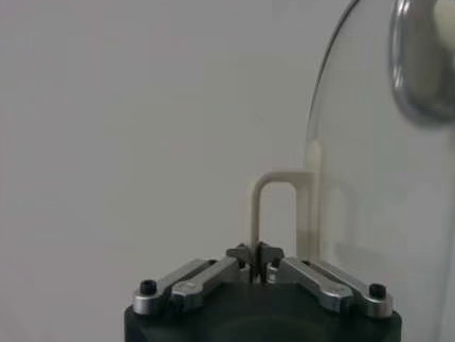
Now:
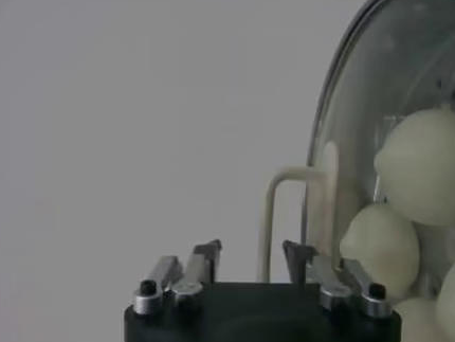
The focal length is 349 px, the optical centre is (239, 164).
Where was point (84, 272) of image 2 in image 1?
[163, 116]
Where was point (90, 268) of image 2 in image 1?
[169, 113]
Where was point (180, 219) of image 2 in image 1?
[253, 73]
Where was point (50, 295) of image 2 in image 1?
[132, 135]
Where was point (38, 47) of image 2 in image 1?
out of view
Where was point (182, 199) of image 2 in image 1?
[256, 55]
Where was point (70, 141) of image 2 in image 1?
out of view
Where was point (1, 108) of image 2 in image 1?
out of view
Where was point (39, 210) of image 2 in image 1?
[128, 56]
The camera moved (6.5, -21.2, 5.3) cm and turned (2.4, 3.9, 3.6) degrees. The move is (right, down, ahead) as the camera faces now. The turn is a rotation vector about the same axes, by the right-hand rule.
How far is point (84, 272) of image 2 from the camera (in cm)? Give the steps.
Same point in image 1: (163, 116)
Lens distortion: small
Corrected for the turn = (163, 116) rotated by (-2.4, -3.9, -3.6) degrees = (136, 136)
Shift in y = 136 - 272 = -136 px
Pixels from centre = 136 - 164 = -28 px
Depth = (focal length * move down - pixels from centre * move ahead) / shift = (349 * (-21.2) - (-28) * 5.3) / (-136) = (-7398.8 - (-148.4)) / (-136) = -7250.4 / (-136) = 53.3 cm
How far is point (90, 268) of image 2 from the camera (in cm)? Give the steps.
Same point in image 1: (169, 113)
Lens distortion: small
Corrected for the turn = (169, 113) rotated by (-2.4, -3.9, -3.6) degrees = (142, 132)
Shift in y = 132 - 268 = -136 px
Pixels from centre = 132 - 164 = -32 px
Depth = (focal length * move down - pixels from centre * move ahead) / shift = (349 * (-21.2) - (-32) * 5.3) / (-136) = (-7398.8 - (-169.6)) / (-136) = -7229.2 / (-136) = 53.2 cm
